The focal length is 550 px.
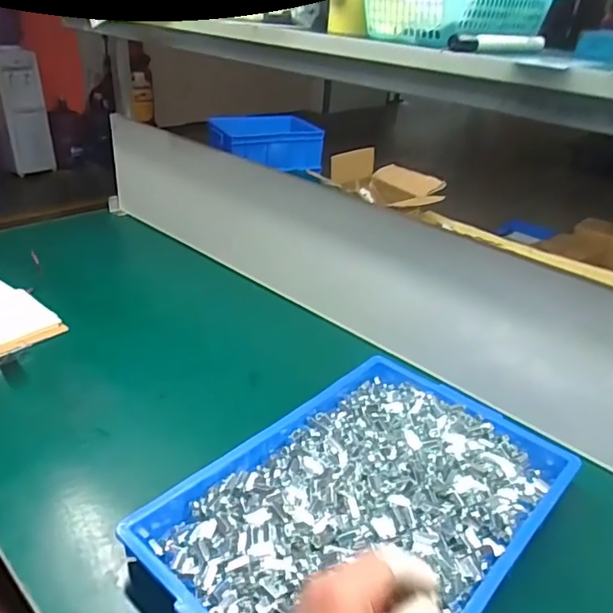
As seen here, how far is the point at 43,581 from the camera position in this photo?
67.5cm

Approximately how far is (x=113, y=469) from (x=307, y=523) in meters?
0.316

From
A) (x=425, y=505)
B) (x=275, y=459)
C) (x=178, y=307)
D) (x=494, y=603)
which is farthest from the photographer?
(x=178, y=307)

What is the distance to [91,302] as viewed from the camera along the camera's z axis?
0.964 meters

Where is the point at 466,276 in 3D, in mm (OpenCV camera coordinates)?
(211, -39, 732)

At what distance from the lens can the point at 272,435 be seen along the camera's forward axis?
651 millimetres

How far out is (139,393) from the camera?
2.554 ft

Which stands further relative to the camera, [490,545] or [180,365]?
[180,365]

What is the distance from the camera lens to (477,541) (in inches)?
20.83

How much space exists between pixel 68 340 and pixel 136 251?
335 mm

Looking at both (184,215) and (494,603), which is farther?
(184,215)

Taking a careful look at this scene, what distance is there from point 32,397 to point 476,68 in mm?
675

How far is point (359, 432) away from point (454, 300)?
25.6 cm

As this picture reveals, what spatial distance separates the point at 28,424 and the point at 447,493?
1.733 ft

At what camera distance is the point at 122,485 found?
0.711 meters

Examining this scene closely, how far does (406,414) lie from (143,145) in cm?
83.5

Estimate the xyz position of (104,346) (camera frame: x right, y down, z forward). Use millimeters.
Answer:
(-314, 62, 860)

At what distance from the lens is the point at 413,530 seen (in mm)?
524

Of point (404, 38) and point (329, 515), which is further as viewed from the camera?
point (404, 38)

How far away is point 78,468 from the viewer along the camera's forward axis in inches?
27.62

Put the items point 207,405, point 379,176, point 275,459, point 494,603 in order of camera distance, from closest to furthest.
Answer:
point 494,603 → point 275,459 → point 207,405 → point 379,176

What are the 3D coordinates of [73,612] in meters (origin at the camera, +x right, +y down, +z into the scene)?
(-0.283, 0.371, 0.670)

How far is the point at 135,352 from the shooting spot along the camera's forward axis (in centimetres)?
85.1
